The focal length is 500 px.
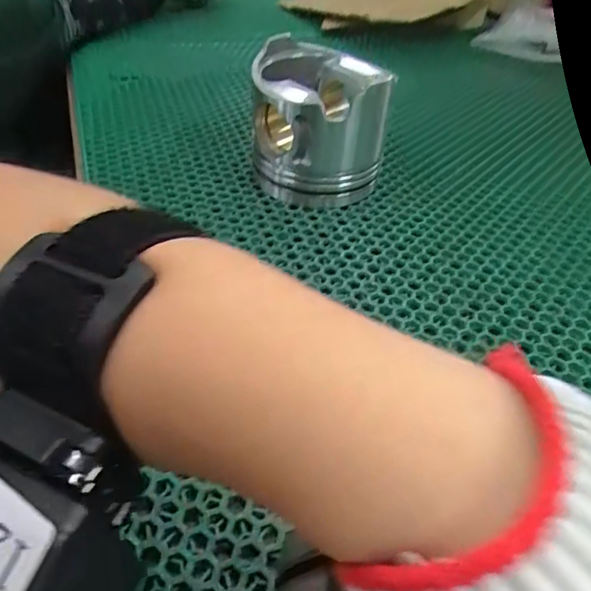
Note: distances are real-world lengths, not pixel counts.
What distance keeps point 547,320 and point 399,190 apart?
0.561ft

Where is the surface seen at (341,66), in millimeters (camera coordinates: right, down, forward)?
(39, -194, 423)

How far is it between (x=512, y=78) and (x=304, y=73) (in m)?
0.42

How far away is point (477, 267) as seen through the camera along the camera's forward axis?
1.231 feet

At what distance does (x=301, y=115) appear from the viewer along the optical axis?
0.37 meters

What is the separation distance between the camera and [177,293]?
0.376ft

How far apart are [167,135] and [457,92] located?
43.9 cm

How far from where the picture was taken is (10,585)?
0.317 ft

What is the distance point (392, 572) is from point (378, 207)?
0.37 m

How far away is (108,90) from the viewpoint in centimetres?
60.1

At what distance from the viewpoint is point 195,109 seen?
0.68 m

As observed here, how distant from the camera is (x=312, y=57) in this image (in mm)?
435

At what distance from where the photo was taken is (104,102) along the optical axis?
0.64 m

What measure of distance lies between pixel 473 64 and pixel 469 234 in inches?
17.47

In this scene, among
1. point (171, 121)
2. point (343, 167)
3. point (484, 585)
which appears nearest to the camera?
point (484, 585)

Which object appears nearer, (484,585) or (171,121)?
(484,585)

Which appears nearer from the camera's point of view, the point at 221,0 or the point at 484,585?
the point at 484,585

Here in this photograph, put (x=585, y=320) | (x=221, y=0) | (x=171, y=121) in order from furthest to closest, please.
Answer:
(x=221, y=0) > (x=171, y=121) > (x=585, y=320)

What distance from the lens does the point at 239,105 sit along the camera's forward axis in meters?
0.69

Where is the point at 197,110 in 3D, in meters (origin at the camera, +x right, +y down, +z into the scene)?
(-0.134, -0.254, 0.685)

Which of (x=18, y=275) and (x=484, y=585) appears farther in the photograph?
(x=18, y=275)

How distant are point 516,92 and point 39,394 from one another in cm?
78.0

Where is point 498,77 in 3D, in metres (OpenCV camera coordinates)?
(0.292, -0.314, 0.721)
